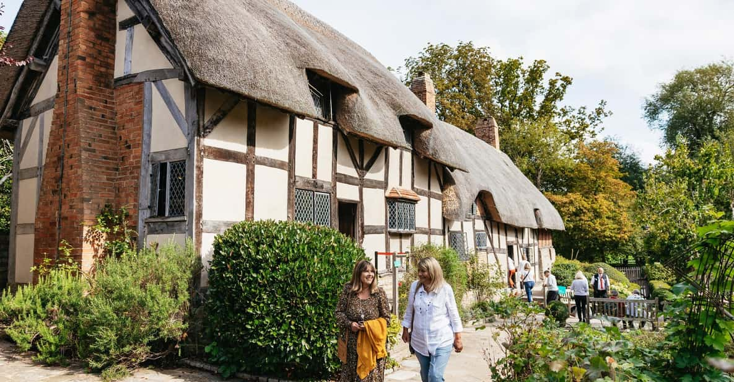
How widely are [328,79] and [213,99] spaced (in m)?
2.79

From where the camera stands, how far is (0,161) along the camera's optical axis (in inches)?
654

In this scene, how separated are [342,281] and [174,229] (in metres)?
2.60

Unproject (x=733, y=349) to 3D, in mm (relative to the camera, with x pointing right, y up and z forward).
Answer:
(2975, -1284, 4027)

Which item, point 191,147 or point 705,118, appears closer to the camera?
point 191,147

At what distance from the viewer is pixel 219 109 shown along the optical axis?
715cm

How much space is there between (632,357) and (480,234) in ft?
41.4

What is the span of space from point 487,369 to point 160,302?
169 inches

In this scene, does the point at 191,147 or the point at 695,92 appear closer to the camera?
the point at 191,147

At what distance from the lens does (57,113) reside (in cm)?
793

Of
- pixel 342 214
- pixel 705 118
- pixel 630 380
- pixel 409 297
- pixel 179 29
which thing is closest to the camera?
pixel 630 380

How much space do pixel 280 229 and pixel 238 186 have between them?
1504 millimetres

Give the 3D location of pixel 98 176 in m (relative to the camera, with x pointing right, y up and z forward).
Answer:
(-3.99, 0.22, 7.38)

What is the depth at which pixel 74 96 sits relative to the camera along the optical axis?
757 centimetres

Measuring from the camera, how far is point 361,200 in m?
10.0

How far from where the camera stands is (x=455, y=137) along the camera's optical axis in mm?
17781

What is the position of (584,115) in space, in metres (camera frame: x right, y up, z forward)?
(13.76, 4.80, 31.42)

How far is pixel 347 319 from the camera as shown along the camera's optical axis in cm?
449

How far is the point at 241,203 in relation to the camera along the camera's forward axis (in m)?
7.32

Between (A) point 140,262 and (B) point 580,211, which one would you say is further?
(B) point 580,211

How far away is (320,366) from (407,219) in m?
6.02

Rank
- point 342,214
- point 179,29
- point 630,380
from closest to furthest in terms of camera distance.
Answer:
point 630,380
point 179,29
point 342,214

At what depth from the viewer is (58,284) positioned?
21.1 feet
